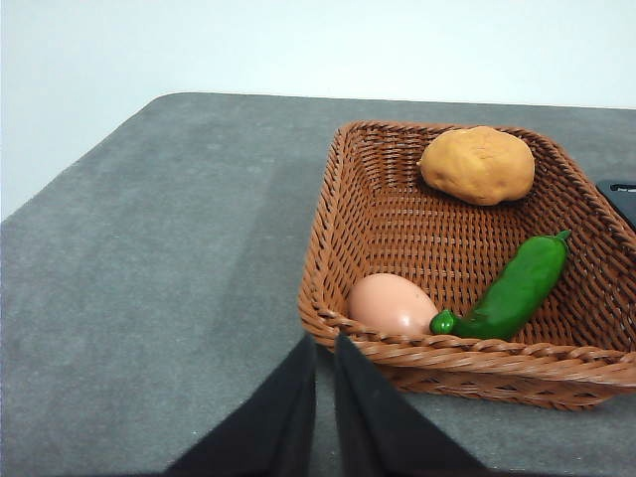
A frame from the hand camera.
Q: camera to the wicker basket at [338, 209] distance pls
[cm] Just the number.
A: 31.0
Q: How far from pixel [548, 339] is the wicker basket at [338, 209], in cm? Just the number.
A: 15.4
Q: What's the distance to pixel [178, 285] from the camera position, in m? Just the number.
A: 0.321
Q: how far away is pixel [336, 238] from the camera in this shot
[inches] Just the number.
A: 11.3
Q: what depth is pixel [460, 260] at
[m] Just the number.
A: 0.339
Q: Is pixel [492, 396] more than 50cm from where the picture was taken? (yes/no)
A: no
